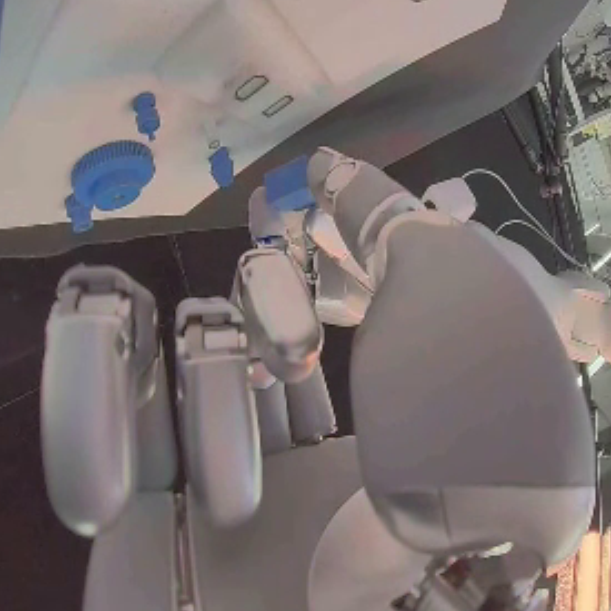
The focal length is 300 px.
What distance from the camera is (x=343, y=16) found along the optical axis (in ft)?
0.439

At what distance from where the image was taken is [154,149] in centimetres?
19.8

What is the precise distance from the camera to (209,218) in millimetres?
439

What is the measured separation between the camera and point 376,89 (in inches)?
9.98

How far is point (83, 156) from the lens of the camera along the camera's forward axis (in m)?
0.157

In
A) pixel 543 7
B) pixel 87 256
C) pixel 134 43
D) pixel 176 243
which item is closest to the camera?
pixel 134 43

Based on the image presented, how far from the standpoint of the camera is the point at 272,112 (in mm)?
208

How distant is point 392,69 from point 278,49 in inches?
4.94

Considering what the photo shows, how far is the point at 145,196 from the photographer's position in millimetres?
262

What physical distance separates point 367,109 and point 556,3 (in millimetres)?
226

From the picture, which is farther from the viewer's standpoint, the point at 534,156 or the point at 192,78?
the point at 534,156

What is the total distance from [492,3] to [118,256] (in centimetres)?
93.3

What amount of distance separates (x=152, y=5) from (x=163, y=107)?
0.232ft

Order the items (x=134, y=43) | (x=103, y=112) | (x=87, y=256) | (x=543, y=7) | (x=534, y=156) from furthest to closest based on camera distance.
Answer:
1. (x=87, y=256)
2. (x=534, y=156)
3. (x=543, y=7)
4. (x=103, y=112)
5. (x=134, y=43)

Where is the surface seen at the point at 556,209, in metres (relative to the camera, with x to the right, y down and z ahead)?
(0.560, -0.160, 0.499)

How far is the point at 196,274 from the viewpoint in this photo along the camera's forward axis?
0.981m

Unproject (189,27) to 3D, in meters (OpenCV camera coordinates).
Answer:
(-0.059, -0.104, 0.113)

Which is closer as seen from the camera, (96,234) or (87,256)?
(96,234)

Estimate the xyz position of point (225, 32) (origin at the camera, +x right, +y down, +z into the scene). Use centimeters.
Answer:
(-4.2, -10.5, 11.8)

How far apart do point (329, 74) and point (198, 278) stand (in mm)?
881

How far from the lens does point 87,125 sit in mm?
135

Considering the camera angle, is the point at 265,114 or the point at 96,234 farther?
the point at 96,234

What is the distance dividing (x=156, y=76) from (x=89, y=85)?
0.036 m
